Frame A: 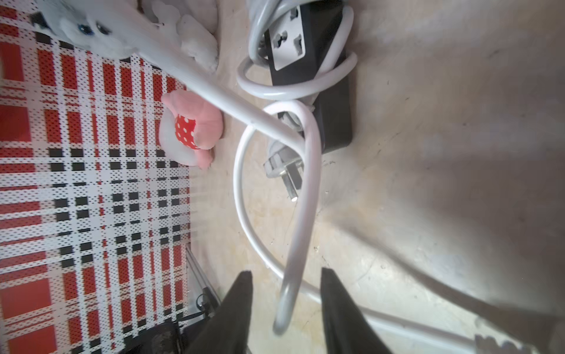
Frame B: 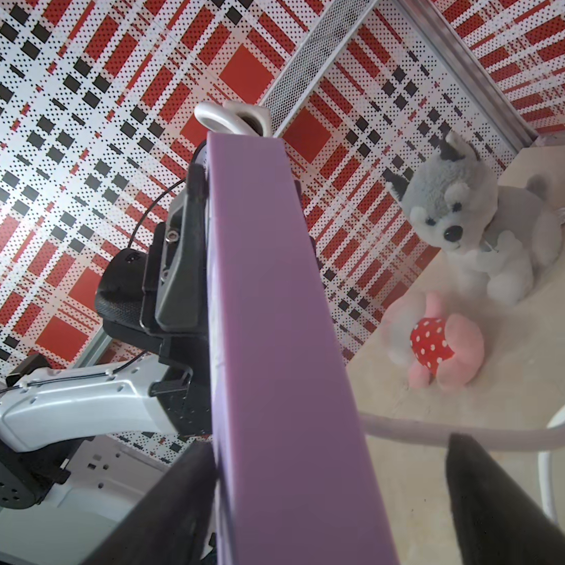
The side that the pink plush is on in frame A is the left.
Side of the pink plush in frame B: right.
